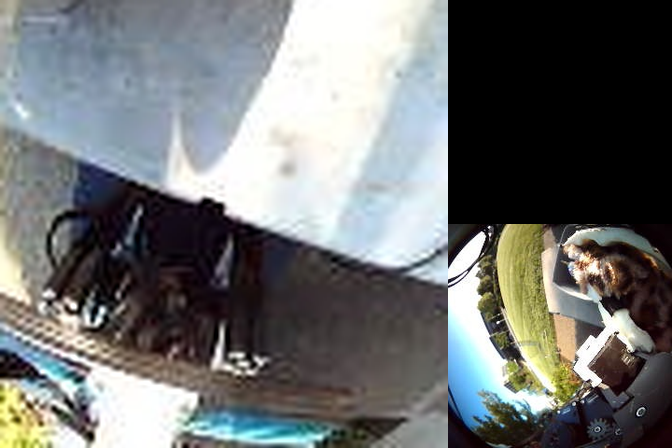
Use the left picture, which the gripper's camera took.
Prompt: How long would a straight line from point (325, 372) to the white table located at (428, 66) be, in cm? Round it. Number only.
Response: 159

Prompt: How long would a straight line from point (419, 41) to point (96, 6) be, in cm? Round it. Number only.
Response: 38

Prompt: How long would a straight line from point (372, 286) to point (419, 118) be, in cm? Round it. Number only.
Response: 100

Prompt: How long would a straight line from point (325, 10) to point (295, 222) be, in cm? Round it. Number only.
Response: 29

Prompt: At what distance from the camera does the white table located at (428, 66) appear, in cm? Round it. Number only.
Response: 31

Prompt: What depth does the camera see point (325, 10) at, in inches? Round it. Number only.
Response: 12

